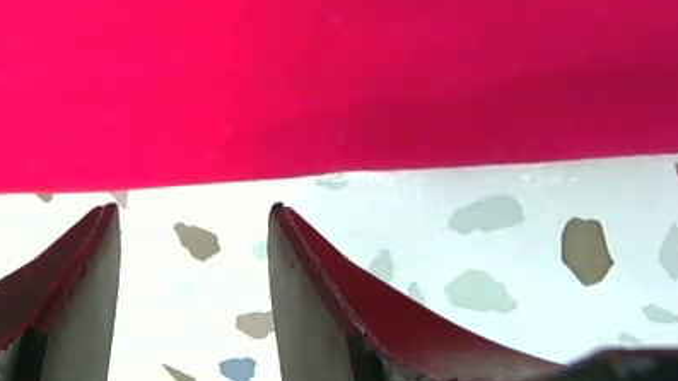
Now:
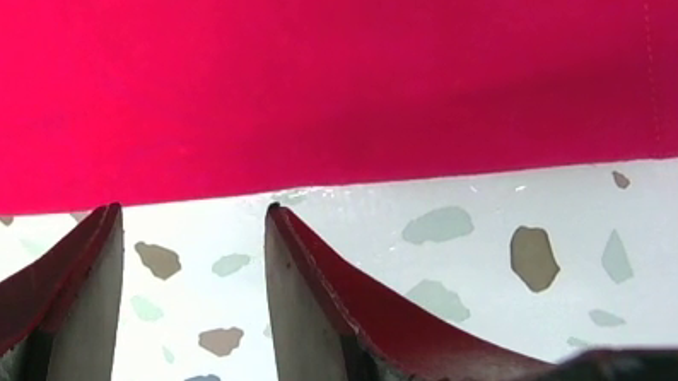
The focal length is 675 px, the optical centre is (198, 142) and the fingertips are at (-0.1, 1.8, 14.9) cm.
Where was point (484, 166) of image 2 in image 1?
[534, 157]
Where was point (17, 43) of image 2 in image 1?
[57, 21]
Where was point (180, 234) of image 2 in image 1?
[220, 216]
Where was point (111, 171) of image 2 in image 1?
[147, 153]
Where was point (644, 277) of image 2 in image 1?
out of view
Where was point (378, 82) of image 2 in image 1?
[427, 68]
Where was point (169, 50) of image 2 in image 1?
[211, 31]
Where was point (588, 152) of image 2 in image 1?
[647, 147]
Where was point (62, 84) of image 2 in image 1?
[100, 64]
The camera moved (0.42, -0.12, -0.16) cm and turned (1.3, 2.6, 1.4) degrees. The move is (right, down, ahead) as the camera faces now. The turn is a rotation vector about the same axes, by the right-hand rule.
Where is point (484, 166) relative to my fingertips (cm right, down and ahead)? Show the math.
Match in image 1: (534, 157)
Lens distortion: small, but the point shifts too little to triangulate reliably
Depth by eye ≈ 18.6 cm
Right of the camera = (x - centre x) * depth / focal length = (484 - 198) * 18.6 / 675 = 7.9 cm
Down from the camera = (y - centre y) * depth / focal length = (166 - 142) * 18.6 / 675 = 0.7 cm
Offset = (right, down, depth) - fingertips = (7.9, 0.7, 18.6) - (-0.1, 1.8, 14.9) = (8.0, -1.1, 3.7) cm
Between the fingers? no
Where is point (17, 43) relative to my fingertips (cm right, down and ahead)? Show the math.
Match in image 1: (57, 21)
Lens distortion: small
Corrected for the turn = (57, 21) rotated by (-1.3, -2.6, -1.4) degrees = (23, 39)
Parallax in x = 23 - 17 = 6 px, too small to triangulate
Depth by eye ≈ 24.7 cm
Right of the camera = (x - centre x) * depth / focal length = (17 - 198) * 24.7 / 675 = -6.6 cm
Down from the camera = (y - centre y) * depth / focal length = (43 - 142) * 24.7 / 675 = -3.6 cm
Offset = (right, down, depth) - fingertips = (-6.6, -3.6, 24.7) - (-0.1, 1.8, 14.9) = (-6.5, -5.4, 9.8) cm
Between the fingers? no
